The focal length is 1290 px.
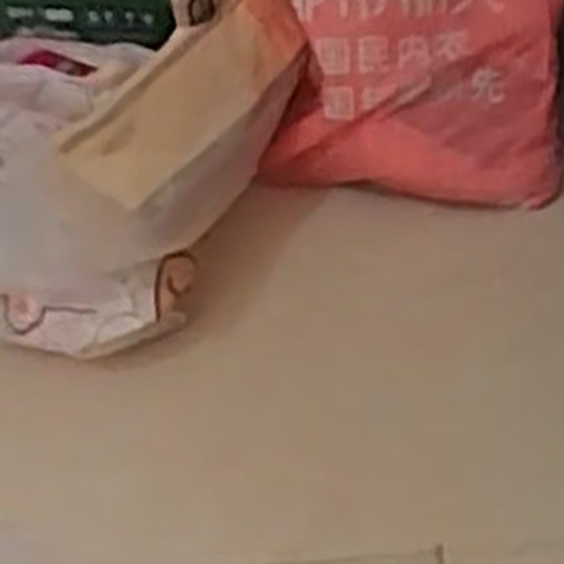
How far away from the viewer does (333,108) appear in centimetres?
99.3

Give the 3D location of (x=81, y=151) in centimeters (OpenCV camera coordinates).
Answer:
(-13.4, -8.9, 88.0)

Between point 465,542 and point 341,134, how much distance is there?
1.175 feet

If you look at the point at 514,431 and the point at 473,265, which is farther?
the point at 473,265

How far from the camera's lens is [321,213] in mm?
1055

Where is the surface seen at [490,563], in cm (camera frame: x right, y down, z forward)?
(12.7, 17.1, 78.5)

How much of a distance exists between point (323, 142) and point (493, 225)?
0.497 feet

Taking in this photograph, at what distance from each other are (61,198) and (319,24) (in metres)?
0.231

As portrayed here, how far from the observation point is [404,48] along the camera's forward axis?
3.178 feet

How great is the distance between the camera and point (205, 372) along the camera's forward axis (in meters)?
0.943

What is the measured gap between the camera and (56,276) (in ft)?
2.905

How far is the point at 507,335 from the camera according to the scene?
3.187 ft

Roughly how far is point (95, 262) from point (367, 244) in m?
0.261

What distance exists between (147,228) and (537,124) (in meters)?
0.340

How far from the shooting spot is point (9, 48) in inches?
36.97

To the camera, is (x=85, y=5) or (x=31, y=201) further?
(x=85, y=5)

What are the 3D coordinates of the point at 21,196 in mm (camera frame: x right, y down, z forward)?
(-174, -58, 882)

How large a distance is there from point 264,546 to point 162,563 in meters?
0.064

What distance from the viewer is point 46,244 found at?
2.853 feet

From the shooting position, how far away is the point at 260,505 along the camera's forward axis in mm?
842
